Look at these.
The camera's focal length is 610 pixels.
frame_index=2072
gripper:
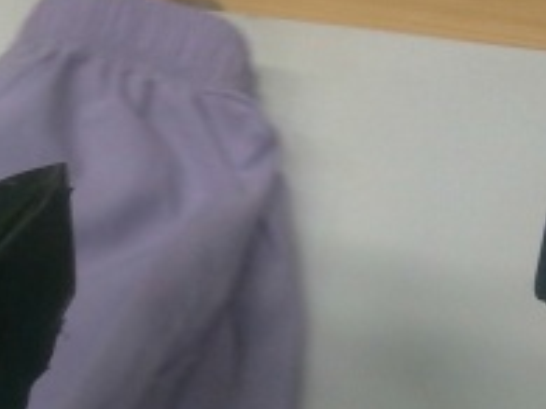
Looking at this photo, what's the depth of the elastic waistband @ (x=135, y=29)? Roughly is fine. approximately 297 millimetres
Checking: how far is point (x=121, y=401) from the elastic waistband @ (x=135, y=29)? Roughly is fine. approximately 179 millimetres
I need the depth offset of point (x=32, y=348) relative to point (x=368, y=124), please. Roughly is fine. approximately -193 millimetres
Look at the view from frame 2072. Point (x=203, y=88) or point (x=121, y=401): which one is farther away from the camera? point (x=203, y=88)
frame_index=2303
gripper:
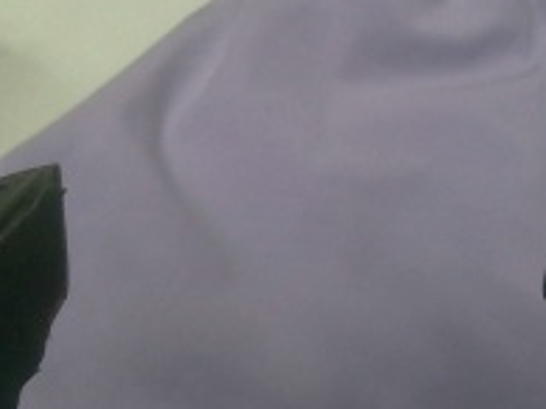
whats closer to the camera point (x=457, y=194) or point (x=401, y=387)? point (x=401, y=387)
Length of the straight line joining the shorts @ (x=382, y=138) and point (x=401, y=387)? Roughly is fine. approximately 96 millimetres
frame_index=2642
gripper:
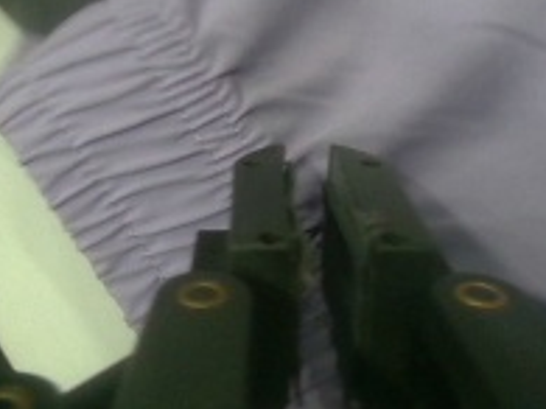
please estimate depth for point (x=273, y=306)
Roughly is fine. approximately 79 millimetres
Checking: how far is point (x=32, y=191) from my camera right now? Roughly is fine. approximately 164 millimetres
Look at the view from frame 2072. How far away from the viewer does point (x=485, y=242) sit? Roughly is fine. approximately 238 millimetres
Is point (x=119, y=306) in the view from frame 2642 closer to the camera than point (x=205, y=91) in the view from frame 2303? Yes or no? yes
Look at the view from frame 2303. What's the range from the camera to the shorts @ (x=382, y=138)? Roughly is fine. approximately 233 millimetres
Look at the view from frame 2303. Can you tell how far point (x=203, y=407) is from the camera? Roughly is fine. approximately 174 millimetres
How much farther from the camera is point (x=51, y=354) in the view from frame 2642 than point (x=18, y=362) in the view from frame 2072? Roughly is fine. 68 millimetres
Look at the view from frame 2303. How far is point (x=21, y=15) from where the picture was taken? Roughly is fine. approximately 285 millimetres
